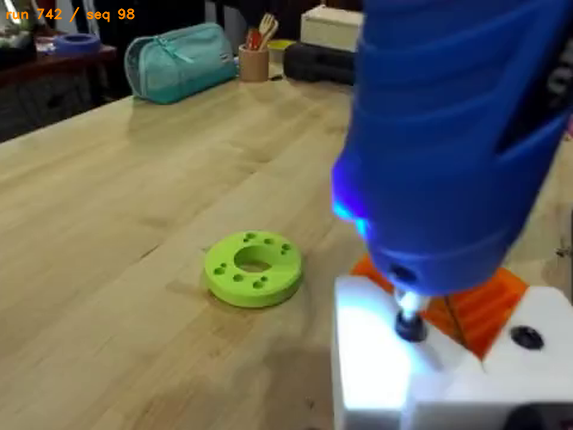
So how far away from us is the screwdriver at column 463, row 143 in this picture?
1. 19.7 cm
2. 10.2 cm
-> 2
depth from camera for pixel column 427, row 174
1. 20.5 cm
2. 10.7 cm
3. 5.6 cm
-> 2
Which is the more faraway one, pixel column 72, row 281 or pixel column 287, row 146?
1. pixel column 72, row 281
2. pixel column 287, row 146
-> 2
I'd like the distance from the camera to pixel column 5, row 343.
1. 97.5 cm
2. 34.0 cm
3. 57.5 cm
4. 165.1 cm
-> 2
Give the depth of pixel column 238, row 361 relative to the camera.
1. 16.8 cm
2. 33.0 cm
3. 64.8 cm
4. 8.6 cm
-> 2
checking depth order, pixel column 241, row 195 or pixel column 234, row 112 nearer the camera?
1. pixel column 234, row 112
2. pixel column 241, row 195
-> 2
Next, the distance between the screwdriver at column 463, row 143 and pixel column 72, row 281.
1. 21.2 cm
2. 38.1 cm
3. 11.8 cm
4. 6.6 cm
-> 2
